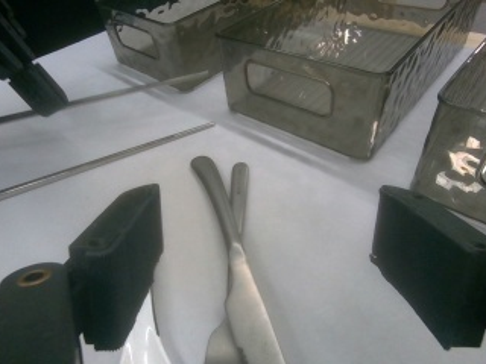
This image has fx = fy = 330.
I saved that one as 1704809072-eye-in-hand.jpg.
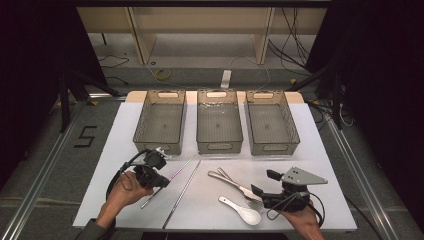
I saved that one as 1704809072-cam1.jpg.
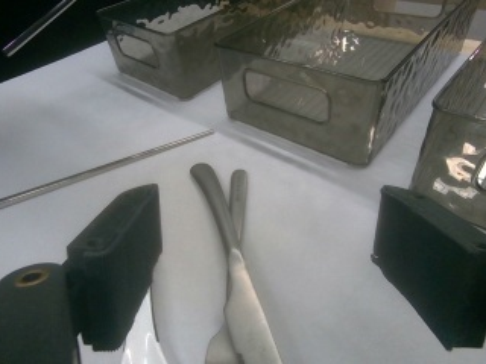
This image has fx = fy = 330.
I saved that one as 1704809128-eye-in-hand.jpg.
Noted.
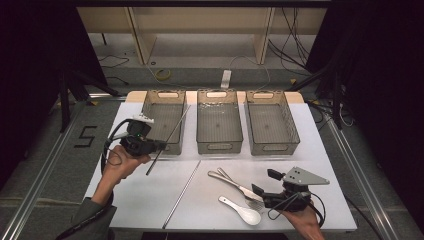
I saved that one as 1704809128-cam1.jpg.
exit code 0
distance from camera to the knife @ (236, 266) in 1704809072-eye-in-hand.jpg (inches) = 7.8
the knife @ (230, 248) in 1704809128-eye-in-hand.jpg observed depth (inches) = 8.6
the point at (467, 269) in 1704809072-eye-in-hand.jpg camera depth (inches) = 2.7
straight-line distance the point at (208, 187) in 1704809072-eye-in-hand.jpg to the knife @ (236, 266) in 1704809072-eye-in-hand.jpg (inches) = 3.1
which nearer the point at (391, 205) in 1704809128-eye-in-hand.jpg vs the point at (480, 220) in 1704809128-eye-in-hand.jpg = point at (391, 205) in 1704809128-eye-in-hand.jpg
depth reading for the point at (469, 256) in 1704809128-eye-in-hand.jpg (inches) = 2.7
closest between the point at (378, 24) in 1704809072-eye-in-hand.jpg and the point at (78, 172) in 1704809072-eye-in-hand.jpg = point at (78, 172) in 1704809072-eye-in-hand.jpg
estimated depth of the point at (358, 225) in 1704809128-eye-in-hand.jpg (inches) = 9.0
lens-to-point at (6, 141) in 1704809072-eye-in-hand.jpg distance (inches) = 13.3
